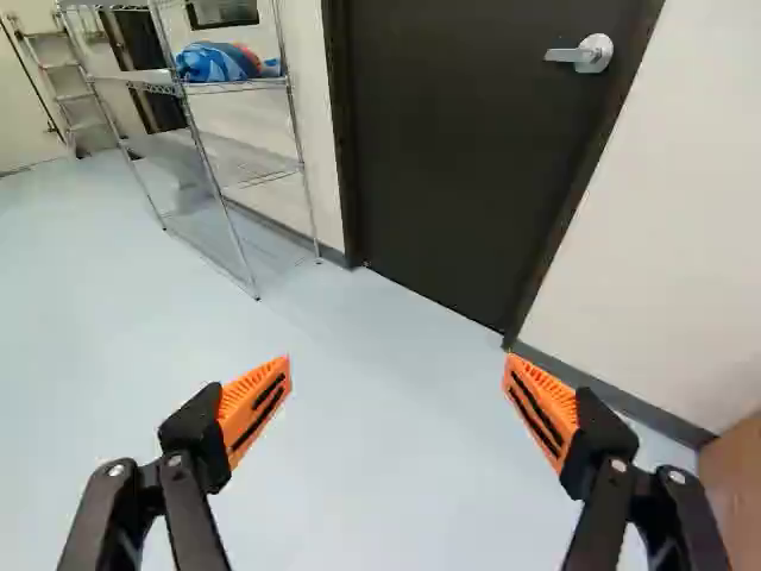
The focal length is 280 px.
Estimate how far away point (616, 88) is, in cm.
60.1
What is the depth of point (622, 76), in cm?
58.5
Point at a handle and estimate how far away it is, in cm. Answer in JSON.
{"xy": [589, 54], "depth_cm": 61.1}
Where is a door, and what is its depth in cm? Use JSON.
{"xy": [464, 156], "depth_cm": 95.3}
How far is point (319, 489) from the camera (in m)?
0.799
